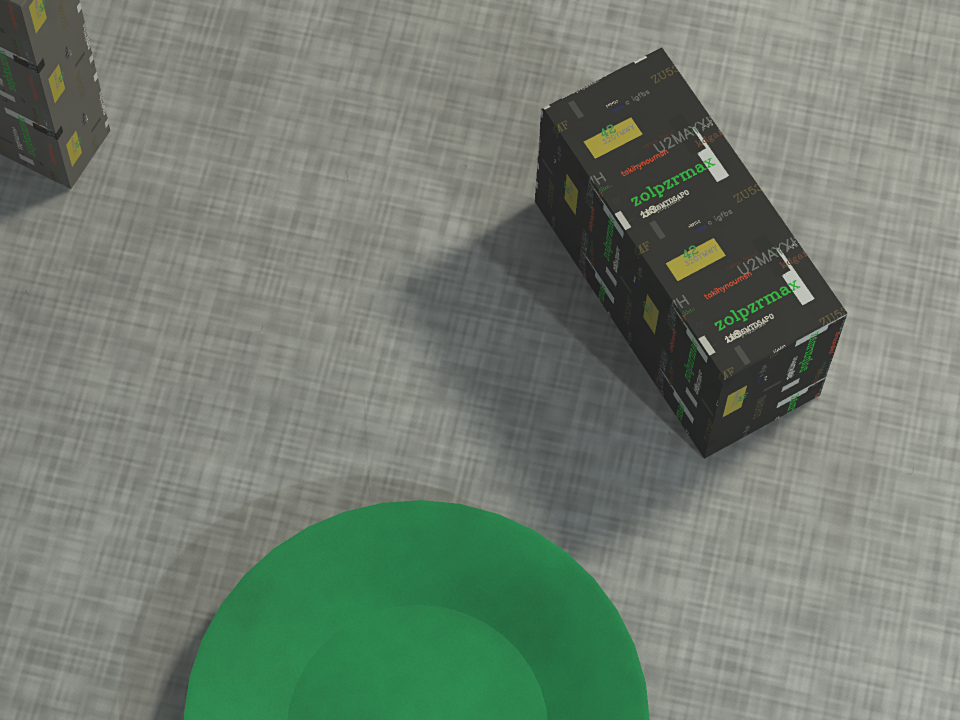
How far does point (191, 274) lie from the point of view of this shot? 1.29m
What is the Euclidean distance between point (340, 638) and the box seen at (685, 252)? 0.23m
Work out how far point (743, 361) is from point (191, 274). 0.28m
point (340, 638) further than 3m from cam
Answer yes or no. no
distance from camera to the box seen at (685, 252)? 1.19m
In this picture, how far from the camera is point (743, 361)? 1.17m
